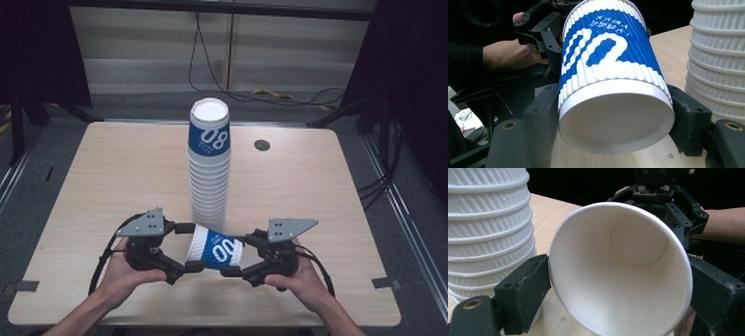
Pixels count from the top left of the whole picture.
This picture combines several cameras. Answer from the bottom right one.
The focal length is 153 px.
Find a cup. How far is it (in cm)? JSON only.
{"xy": [616, 273], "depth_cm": 12.0}
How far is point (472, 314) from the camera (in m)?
0.054
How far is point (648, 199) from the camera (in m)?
0.188
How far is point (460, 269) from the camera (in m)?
0.106
